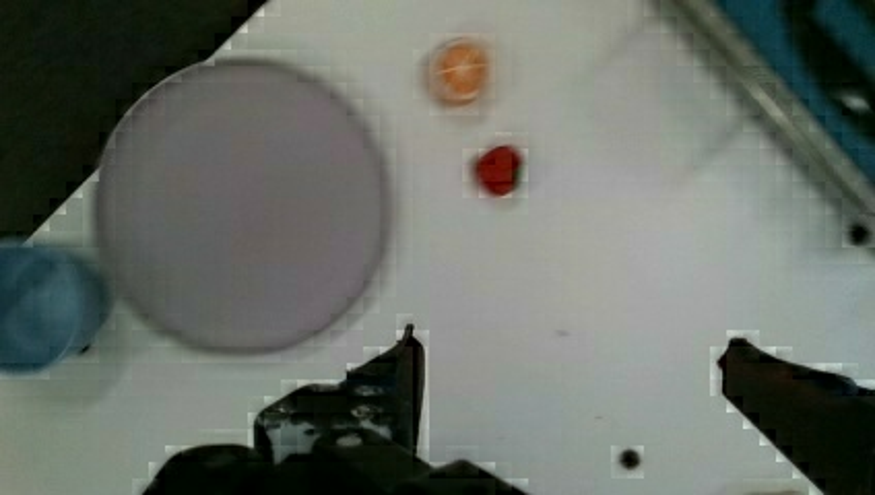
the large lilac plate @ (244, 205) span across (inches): 10
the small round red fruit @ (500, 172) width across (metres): 0.04
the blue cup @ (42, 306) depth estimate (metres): 0.52
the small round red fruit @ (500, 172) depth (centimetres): 54
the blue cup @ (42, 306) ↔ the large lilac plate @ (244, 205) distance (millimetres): 180
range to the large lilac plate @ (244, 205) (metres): 0.55
